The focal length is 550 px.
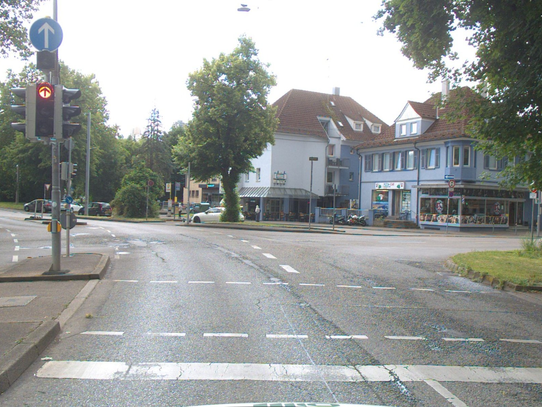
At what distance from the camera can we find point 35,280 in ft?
32.9

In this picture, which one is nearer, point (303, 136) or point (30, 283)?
point (30, 283)

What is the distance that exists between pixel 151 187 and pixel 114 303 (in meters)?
37.4

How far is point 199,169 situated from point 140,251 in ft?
75.3

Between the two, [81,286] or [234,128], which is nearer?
[81,286]

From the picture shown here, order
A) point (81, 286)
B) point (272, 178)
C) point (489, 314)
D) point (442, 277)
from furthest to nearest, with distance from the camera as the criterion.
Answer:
point (272, 178)
point (442, 277)
point (81, 286)
point (489, 314)

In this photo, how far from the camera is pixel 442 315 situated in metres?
7.94

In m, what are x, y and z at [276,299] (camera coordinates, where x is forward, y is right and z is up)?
(8.62, 0.08, -1.44)

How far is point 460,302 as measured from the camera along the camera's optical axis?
9152 mm

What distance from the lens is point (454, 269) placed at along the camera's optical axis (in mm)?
14249

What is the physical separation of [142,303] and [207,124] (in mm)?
27306

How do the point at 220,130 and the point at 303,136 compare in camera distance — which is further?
the point at 303,136

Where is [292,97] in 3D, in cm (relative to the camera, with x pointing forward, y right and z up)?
(6248, 248, 1153)

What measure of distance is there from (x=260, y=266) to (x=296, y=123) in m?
47.2

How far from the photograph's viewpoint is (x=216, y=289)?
944 cm

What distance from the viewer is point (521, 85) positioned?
14416 mm

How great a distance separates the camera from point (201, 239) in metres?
21.8

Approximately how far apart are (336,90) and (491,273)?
5679 cm

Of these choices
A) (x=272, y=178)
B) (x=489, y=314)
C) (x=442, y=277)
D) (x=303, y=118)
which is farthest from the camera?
(x=303, y=118)

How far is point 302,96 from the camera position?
209 ft

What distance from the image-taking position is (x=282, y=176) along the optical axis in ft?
187

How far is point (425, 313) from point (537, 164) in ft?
27.4

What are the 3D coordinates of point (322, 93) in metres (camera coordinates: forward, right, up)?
(65.68, 6.24, 12.57)
